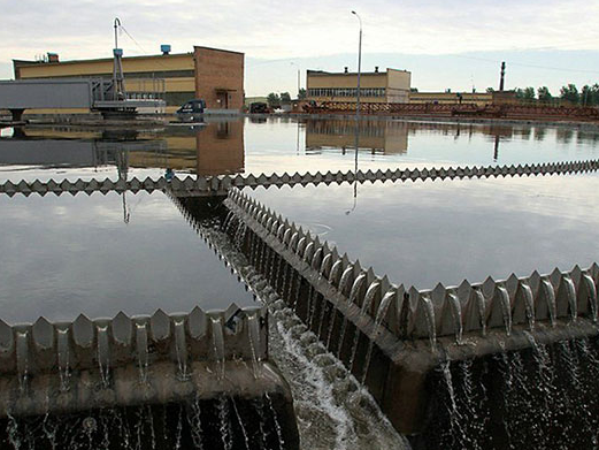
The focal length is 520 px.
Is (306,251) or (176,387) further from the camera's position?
(306,251)

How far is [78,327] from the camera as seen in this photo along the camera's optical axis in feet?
15.3

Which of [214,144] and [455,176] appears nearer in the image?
[455,176]

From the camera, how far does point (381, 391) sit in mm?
5988

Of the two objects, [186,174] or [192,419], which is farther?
[186,174]

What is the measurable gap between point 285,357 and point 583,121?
7394 centimetres

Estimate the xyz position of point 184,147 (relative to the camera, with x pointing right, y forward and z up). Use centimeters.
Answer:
(-697, 3121, 467)

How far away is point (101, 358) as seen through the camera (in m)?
4.71

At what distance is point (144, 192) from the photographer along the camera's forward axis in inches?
627

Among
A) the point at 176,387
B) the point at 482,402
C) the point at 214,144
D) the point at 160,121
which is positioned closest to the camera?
the point at 176,387

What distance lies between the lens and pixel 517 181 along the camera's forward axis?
19.9 meters

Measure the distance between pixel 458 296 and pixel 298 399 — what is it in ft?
7.78

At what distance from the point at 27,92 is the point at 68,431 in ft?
203

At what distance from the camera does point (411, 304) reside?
5.63 metres

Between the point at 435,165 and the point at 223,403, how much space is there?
20892 millimetres

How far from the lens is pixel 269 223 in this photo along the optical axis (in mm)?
10801

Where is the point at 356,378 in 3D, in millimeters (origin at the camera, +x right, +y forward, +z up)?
(748, 6721, -1991)

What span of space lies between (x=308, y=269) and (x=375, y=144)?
2812 cm

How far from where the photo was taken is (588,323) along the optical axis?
6.23 m

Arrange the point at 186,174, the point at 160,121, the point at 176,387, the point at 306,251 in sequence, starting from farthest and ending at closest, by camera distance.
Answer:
the point at 160,121, the point at 186,174, the point at 306,251, the point at 176,387

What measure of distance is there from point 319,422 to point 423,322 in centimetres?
176

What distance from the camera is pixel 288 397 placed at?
16.3 feet

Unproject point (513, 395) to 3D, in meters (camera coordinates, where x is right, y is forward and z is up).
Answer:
(2.46, 5.96, -1.96)
